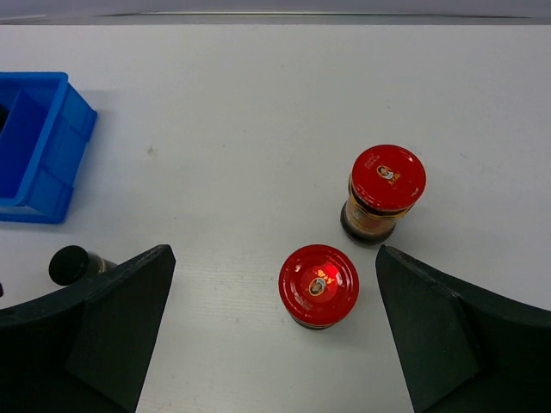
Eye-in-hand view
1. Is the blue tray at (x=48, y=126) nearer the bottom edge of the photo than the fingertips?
No
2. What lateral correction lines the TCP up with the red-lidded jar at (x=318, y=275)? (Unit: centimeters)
Right by 3.7 centimeters
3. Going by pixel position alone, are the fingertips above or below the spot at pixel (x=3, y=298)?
Above
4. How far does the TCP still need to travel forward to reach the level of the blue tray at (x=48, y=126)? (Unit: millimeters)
Around 270 millimeters
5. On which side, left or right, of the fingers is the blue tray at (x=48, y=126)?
Left
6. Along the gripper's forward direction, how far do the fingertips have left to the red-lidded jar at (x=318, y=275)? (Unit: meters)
Around 0.056 meters
